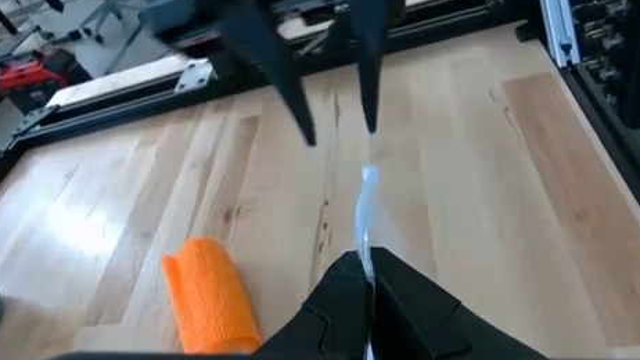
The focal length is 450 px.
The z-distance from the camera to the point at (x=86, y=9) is 4017 millimetres.
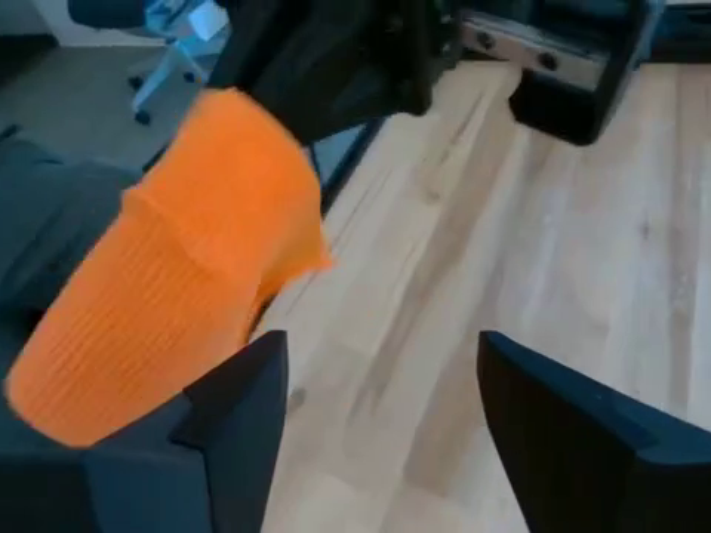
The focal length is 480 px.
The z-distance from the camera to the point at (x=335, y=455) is 286 millimetres.
